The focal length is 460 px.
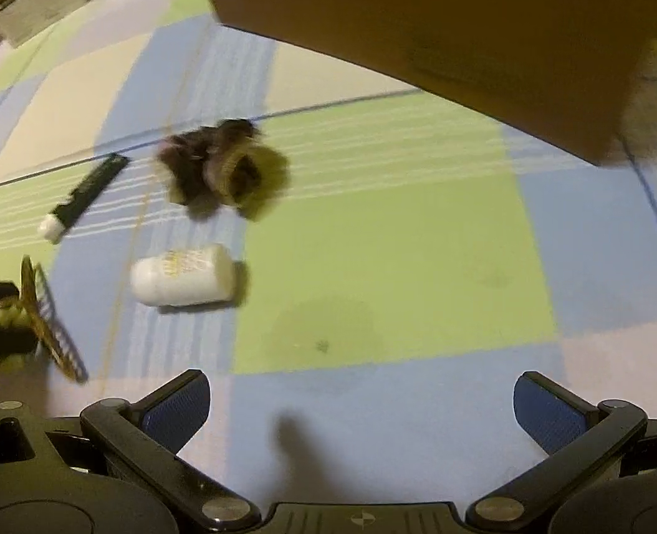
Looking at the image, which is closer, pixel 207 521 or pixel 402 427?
pixel 207 521

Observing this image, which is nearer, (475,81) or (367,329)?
(367,329)

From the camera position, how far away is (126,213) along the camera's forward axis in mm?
290

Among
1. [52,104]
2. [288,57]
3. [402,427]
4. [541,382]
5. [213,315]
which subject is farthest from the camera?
[52,104]

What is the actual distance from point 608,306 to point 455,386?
0.083 m

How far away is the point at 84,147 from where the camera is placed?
1.117 feet

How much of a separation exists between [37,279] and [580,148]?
0.356 metres

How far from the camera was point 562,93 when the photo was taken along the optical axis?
0.208 m

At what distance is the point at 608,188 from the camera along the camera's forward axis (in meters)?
0.221

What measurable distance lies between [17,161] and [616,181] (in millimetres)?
482

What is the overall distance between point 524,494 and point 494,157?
22.2 cm

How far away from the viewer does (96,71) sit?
1.322ft

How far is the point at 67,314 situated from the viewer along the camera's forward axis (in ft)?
0.846

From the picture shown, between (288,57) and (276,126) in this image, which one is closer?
(276,126)

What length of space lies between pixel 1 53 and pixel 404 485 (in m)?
0.771

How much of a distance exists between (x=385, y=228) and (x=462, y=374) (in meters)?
0.086

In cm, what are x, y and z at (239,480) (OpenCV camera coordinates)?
(-4.1, 9.4, 18.8)

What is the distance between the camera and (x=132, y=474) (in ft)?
0.225

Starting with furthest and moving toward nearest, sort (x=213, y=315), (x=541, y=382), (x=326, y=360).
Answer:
(x=213, y=315)
(x=326, y=360)
(x=541, y=382)

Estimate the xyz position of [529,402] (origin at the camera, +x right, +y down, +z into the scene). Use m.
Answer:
(0.055, 0.038, 0.116)

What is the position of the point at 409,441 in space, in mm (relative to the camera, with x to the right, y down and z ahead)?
(33, 73, 182)

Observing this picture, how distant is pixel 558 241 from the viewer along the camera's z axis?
0.698 feet

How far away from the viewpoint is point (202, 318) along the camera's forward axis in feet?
0.769
